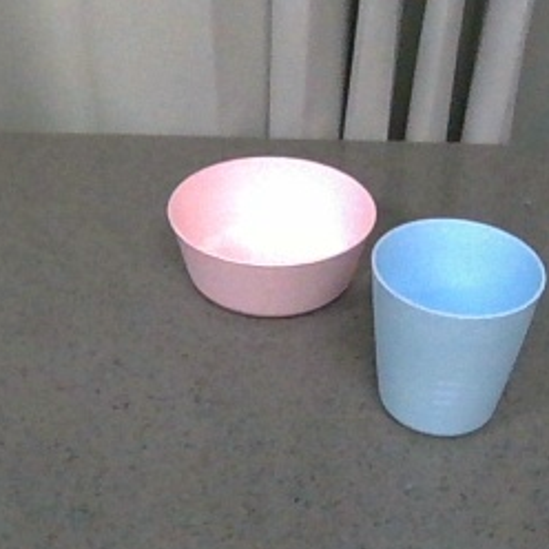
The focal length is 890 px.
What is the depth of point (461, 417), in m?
0.411
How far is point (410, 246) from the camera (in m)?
0.427
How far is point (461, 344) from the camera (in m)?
0.378
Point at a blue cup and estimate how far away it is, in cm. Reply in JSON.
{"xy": [459, 284], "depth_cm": 43.5}
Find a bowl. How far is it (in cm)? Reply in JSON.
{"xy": [271, 229], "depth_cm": 55.9}
